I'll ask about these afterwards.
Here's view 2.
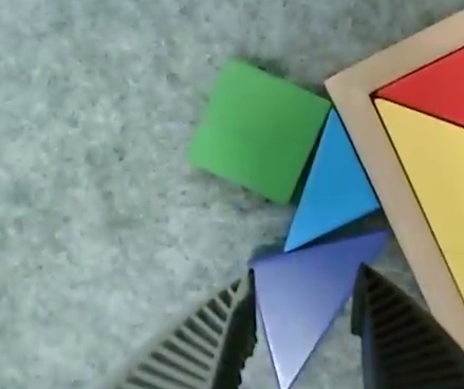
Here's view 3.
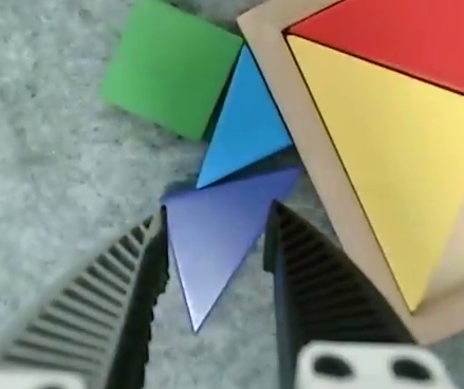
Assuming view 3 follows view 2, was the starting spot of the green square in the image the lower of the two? yes
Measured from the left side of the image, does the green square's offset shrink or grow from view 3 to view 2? grow
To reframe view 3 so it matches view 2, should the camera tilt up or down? up
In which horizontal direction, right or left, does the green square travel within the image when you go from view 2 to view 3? left
